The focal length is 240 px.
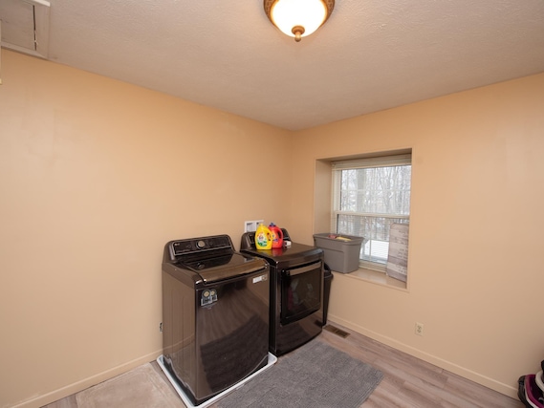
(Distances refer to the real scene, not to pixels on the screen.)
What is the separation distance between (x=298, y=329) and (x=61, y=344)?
1.82 meters

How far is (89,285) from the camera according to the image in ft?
6.07

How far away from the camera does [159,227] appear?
2.16m

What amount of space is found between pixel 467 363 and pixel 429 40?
7.73ft

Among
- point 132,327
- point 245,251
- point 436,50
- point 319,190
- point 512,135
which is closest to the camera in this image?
point 436,50

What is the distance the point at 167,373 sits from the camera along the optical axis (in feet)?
6.50

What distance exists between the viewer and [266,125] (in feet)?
9.71

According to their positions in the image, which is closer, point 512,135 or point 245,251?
point 512,135

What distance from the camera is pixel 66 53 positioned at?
160 centimetres

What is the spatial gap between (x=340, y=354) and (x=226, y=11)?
2.66 metres

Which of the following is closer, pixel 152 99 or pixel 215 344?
pixel 215 344

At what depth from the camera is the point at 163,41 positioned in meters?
1.43

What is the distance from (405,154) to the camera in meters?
2.48

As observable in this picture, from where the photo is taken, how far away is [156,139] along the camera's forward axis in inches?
83.7

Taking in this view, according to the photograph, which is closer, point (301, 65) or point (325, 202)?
point (301, 65)

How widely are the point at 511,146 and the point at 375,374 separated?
2.03 m

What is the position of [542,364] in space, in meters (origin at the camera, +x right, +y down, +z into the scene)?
(1.70, 1.01, 1.46)

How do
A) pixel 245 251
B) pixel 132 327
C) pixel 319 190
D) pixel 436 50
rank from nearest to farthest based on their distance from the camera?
pixel 436 50 → pixel 132 327 → pixel 245 251 → pixel 319 190

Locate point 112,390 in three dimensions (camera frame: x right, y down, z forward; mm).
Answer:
(-1148, 1346, 1816)

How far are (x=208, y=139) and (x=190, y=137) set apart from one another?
0.19m

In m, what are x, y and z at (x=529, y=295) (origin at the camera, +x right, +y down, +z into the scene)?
(1.81, 0.64, 1.64)

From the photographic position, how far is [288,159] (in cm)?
326

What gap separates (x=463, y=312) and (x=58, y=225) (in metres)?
3.09
